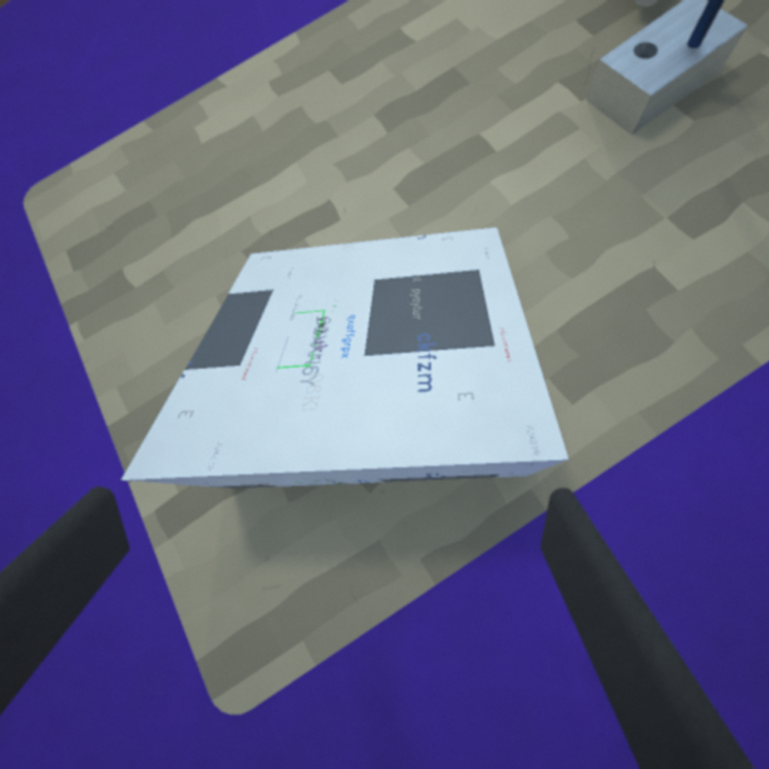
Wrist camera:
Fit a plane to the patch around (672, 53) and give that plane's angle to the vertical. About 90 deg.
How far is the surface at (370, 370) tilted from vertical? About 62 deg.
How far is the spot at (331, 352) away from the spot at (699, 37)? About 0.24 meters.
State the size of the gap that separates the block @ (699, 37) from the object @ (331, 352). About 0.09 meters.
